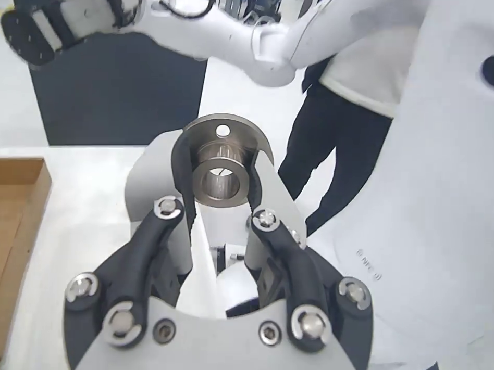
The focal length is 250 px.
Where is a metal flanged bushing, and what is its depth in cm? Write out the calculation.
Location: (223, 142)
Opposite edges: (223, 114), (238, 205)
Size in pixels = sqrt((238 - 223)**2 + (205 - 114)**2) = 92 px
Actual size ~ 5.0 cm
Distance from the camera = focal length * actual size / size in pixels = 250 * 5.0 / 92 = 13.6 cm
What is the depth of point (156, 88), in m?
1.159
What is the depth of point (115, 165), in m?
0.582
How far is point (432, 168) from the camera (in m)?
0.237
